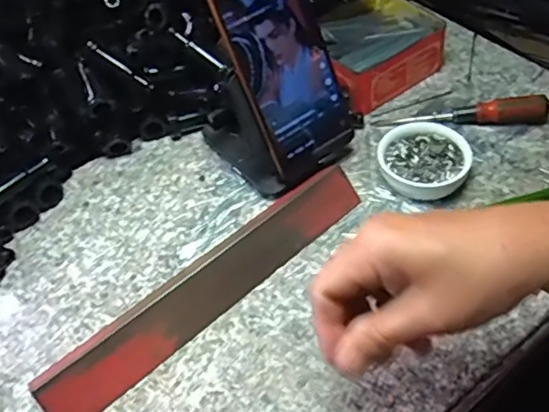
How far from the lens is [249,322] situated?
1.391ft

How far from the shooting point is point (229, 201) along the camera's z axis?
0.500m

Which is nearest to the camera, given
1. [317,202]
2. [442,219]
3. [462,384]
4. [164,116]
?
[442,219]

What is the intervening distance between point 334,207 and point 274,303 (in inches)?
3.72

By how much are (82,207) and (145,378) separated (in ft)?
0.572

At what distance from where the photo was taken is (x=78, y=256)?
0.480 m

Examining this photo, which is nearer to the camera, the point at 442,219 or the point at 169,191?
the point at 442,219

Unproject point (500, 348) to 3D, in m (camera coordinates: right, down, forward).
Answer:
(0.147, 0.092, 0.391)

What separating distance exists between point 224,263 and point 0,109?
240 mm

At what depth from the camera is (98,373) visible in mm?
397

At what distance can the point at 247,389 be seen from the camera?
15.45 inches

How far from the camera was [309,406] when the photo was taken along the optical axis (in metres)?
0.381

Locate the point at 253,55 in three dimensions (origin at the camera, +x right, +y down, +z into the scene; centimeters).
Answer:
(-1.6, -11.2, 44.1)

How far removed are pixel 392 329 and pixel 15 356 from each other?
0.884ft

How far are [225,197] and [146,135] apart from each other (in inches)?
4.36

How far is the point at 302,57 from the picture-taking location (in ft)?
1.517

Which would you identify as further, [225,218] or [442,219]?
[225,218]

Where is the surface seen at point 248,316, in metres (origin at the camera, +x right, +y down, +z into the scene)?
(-0.017, 0.076, 0.426)

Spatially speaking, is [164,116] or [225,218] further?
[164,116]

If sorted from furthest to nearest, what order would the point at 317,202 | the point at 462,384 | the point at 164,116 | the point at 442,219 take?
the point at 164,116, the point at 317,202, the point at 462,384, the point at 442,219

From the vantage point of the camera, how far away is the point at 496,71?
582mm

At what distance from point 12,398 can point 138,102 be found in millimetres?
251

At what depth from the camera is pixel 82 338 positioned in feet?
1.416
